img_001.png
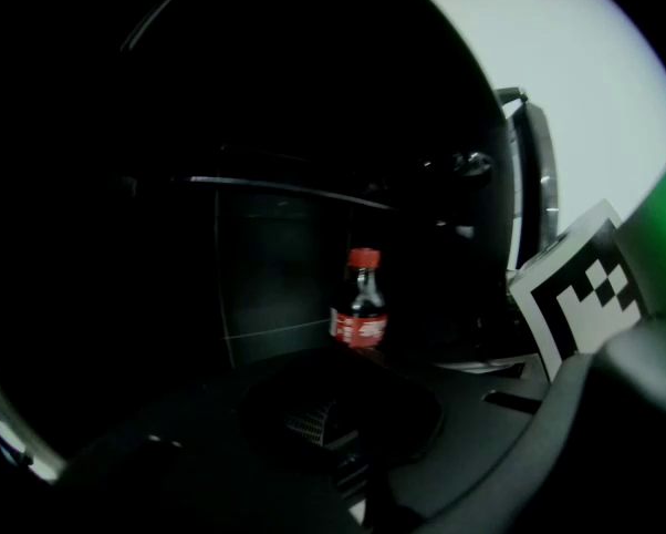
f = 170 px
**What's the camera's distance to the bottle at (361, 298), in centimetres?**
Around 15.7 cm.

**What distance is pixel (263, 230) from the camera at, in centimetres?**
Around 26.9 cm.

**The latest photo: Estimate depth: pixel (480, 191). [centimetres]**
Around 15.0 cm.

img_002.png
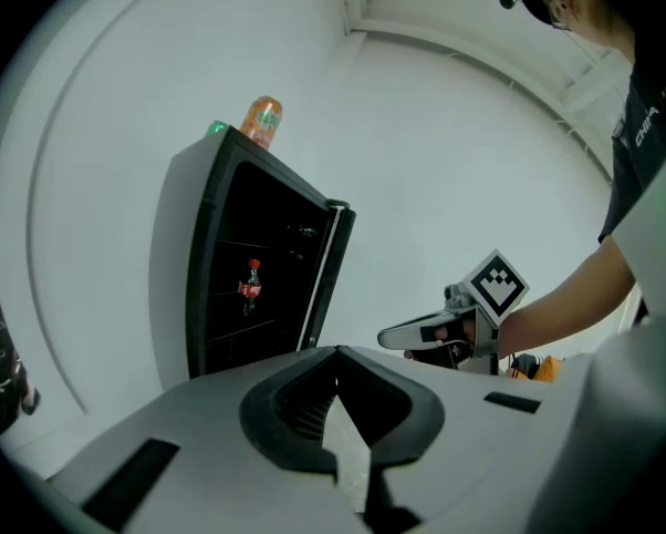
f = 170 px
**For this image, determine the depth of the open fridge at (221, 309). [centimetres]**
Around 56.6 cm.

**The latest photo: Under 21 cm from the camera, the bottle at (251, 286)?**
Nope.

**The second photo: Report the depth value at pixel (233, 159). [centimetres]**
Around 19.5 cm.

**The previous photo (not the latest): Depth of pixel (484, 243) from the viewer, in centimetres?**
Around 15.9 cm.

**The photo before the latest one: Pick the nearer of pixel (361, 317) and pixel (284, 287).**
Pixel (361, 317).

